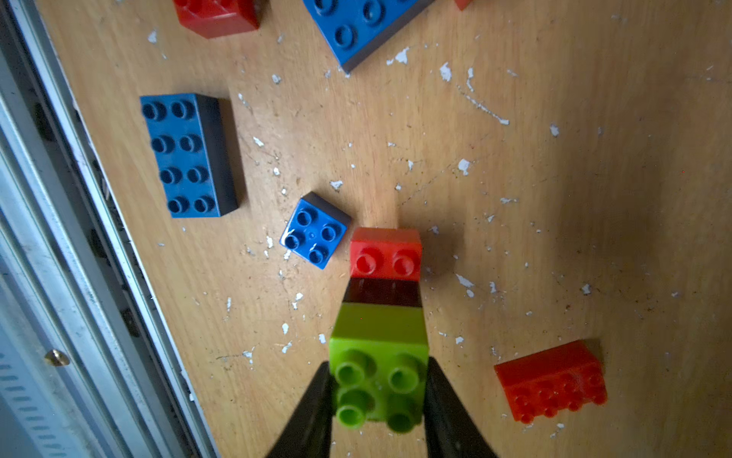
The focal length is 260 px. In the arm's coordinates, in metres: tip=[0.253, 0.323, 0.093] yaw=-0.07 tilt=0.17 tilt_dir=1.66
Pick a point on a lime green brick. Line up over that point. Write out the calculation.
Lime green brick: at (379, 329)
Going straight down, the gripper lands at: (372, 373)
Offset right in the picture ≈ 0.001 m
Offset up in the picture ≈ 0.022 m
Picture right, in the arm's axes = (cos(yaw), sin(yaw)) = (cos(-0.07), sin(-0.07)) = (0.998, -0.070)
Picture up, in the arm's axes = (-sin(yaw), cos(yaw)) = (0.070, 0.998)
Move = offset right · picture right + offset up · picture up = 0.001 · (0.998, -0.070) + 0.022 · (0.070, 0.998) = (0.003, 0.022) m
New position = tip + move = (0.253, 0.323) + (0.003, 0.022) = (0.256, 0.345) m
Distance to move = √(0.003² + 0.022²) = 0.022 m
Already lined up (within 0.02 m)? 0.022 ≥ 0.02, so no
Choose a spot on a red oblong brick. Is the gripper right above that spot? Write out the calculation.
Red oblong brick: at (550, 381)
Going straight down, the gripper lands at: (372, 373)
Offset right in the picture ≈ 0.120 m
Offset up in the picture ≈ -0.068 m
Picture right, in the arm's axes = (cos(yaw), sin(yaw)) = (cos(-0.07), sin(-0.07)) = (0.998, -0.070)
Picture up, in the arm's axes = (-sin(yaw), cos(yaw)) = (0.070, 0.998)
Move = offset right · picture right + offset up · picture up = 0.120 · (0.998, -0.070) + (-0.068) · (0.070, 0.998) = (0.115, -0.076) m
New position = tip + move = (0.253, 0.323) + (0.115, -0.076) = (0.368, 0.247) m
Distance to move = √(0.115² + (-0.076)²) = 0.138 m
Lined up (within 0.02 m)? 0.138 ≥ 0.02, so no
